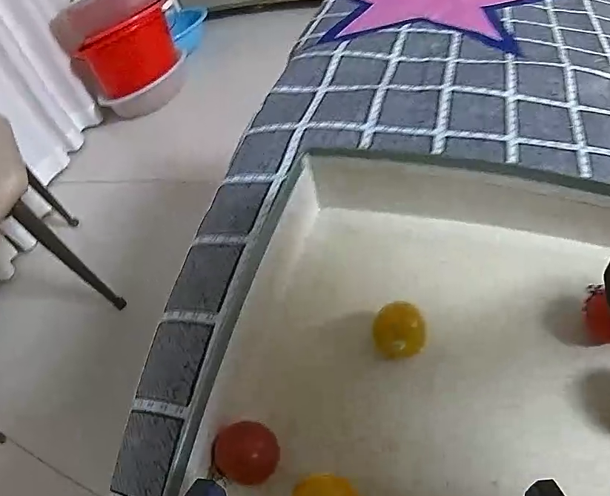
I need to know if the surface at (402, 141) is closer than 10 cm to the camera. no
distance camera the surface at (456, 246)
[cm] 19
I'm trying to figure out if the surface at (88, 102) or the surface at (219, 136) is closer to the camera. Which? surface at (219, 136)
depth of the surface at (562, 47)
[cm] 28
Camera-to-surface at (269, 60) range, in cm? 146
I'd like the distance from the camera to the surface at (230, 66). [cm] 150
